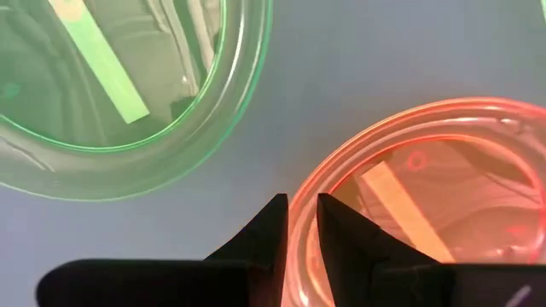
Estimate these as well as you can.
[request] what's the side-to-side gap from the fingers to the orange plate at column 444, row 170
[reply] 67 millimetres to the right
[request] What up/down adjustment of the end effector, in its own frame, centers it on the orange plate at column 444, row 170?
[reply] 6 millimetres up
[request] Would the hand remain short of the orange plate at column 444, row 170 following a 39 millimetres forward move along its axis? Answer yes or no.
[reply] no
